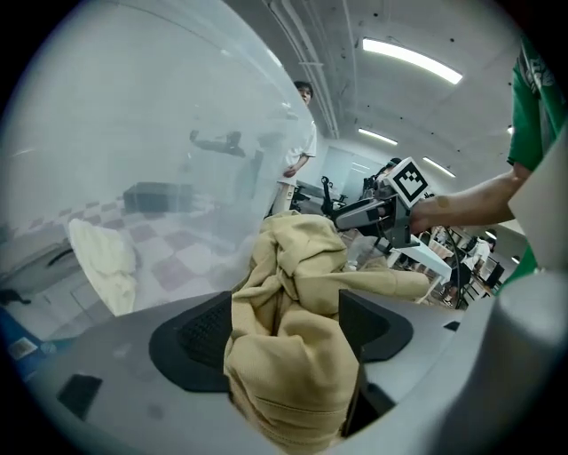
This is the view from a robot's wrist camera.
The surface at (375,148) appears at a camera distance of 381 cm.
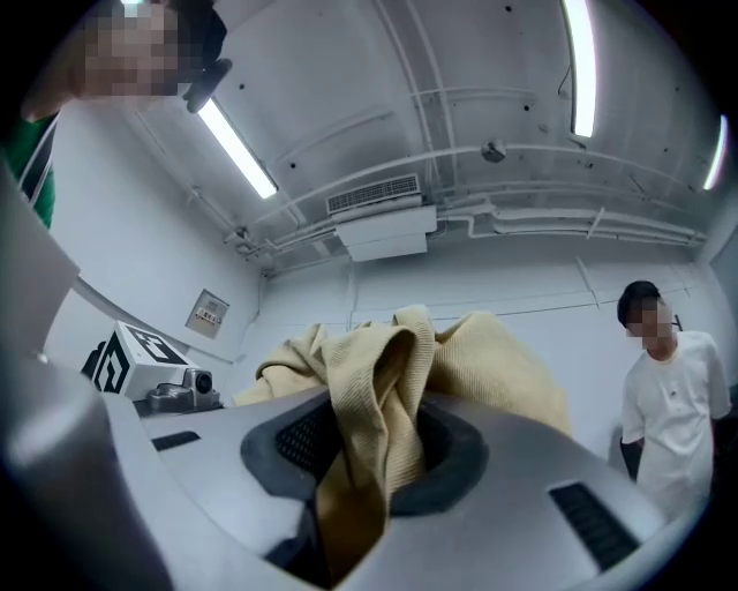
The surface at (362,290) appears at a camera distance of 203 cm.
